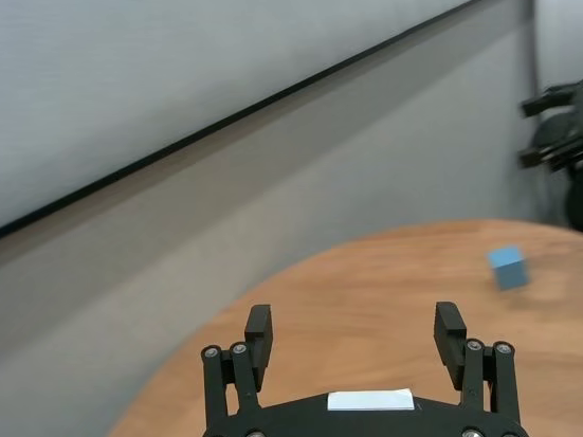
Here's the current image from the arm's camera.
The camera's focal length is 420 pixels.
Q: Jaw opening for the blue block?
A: 0.032 m.
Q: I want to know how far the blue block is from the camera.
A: 0.415 m.
